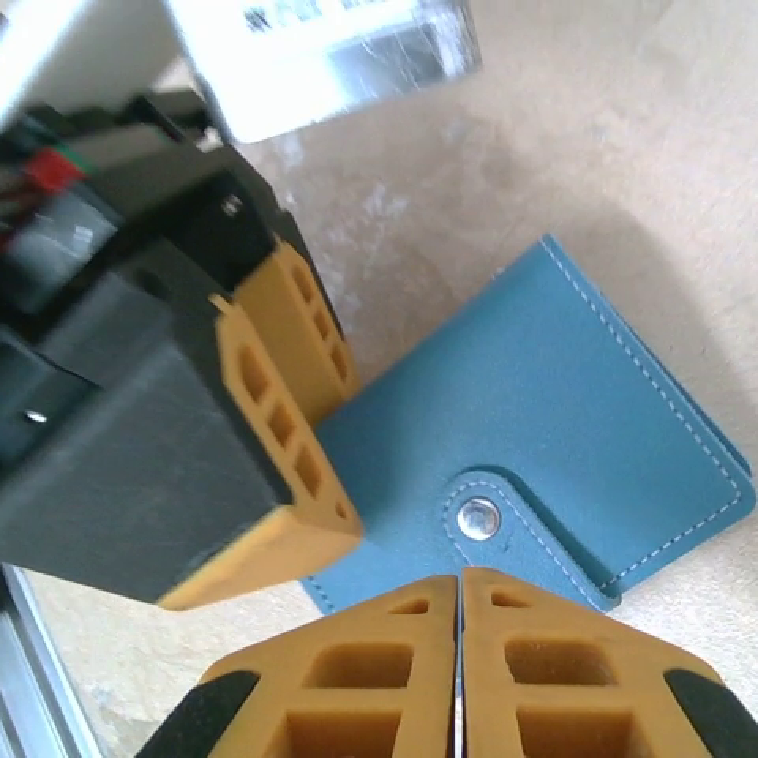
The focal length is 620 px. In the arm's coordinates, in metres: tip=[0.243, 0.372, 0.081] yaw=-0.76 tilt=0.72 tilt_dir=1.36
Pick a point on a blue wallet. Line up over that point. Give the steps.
Blue wallet: at (529, 433)
Spot straight below the gripper: (557, 554)
Gap right in the picture ≈ -0.005 m
Gap up in the picture ≈ 0.027 m
Picture right, in the arm's axes = (cos(yaw), sin(yaw)) = (cos(-0.76), sin(-0.76)) = (0.725, -0.689)
Picture up, in the arm's axes = (-sin(yaw), cos(yaw)) = (0.689, 0.725)
Move = gap right · picture right + gap up · picture up = -0.005 · (0.725, -0.689) + 0.027 · (0.689, 0.725) = (0.015, 0.023) m
Goal = tip + move = (0.243, 0.372) + (0.015, 0.023) = (0.258, 0.395) m
Distance to move = √(0.015² + 0.023²) = 0.027 m
Lined up to begin with (within 0.02 m)? 0.027 ≥ 0.02, so no
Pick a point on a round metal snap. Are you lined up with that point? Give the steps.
Round metal snap: at (480, 514)
Spot straight below the gripper: (557, 554)
Gap right in the picture ≈ -0.017 m
Gap up in the picture ≈ 0.008 m
Picture right, in the arm's axes = (cos(yaw), sin(yaw)) = (cos(-0.76), sin(-0.76)) = (0.725, -0.689)
Picture up, in the arm's axes = (-sin(yaw), cos(yaw)) = (0.689, 0.725)
Move = gap right · picture right + gap up · picture up = -0.017 · (0.725, -0.689) + 0.008 · (0.689, 0.725) = (-0.007, 0.018) m
Goal = tip + move = (0.243, 0.372) + (-0.007, 0.018) = (0.236, 0.390) m
Distance to move = √((-0.007)² + 0.018²) = 0.019 m
Lined up (within 0.02 m)? 0.019 < 0.02, so yes
